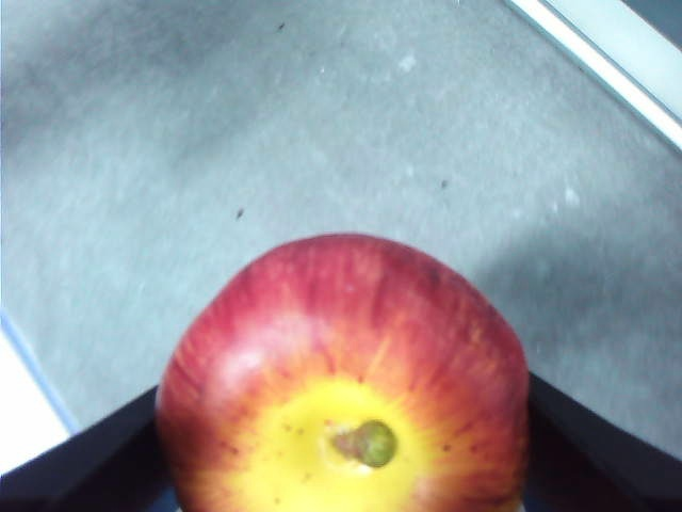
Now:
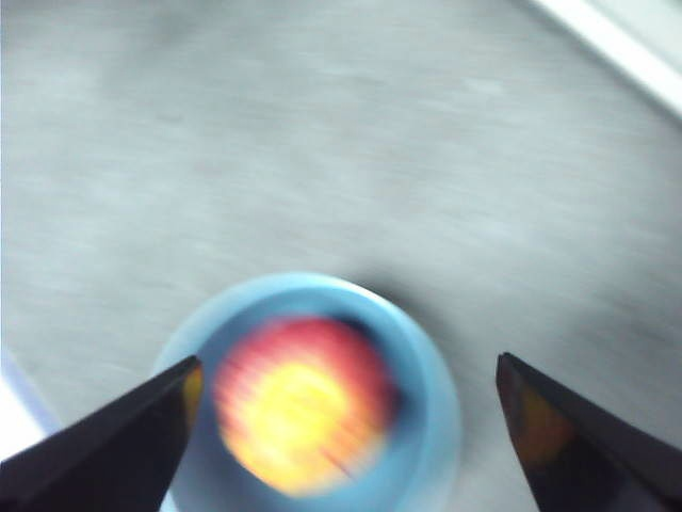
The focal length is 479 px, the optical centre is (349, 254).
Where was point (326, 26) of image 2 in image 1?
[418, 122]
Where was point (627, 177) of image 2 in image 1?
out of view
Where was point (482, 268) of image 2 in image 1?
hidden
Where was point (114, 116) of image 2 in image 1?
[198, 211]
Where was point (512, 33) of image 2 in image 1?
[627, 142]
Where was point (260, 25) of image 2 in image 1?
[347, 117]
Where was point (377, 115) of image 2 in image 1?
[467, 228]
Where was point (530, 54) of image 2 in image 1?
[646, 169]
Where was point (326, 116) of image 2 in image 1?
[412, 226]
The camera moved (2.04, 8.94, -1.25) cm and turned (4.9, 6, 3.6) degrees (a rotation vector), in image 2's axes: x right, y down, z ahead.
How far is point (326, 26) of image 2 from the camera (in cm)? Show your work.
Match in image 1: (418, 122)
Lens distortion: small
Corrected for the turn = (418, 122) rotated by (-4.9, -6, -3.6) degrees = (360, 164)
Parallax in y = 164 − 26 = 138 px
Pixels from centre = 164 − 254 = -90 px
Depth = (focal length × move down − pixels from centre × move ahead) / parallax = (479 × 8.94 − (-90) × (-1.25)) / 138 = (4282.26 − 112.5) / 138 = 4169.76 / 138 = 30.2 cm
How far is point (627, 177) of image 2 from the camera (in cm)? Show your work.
Match in image 1: out of view, so can't triangulate
Depth by eye ≈ 27.4 cm
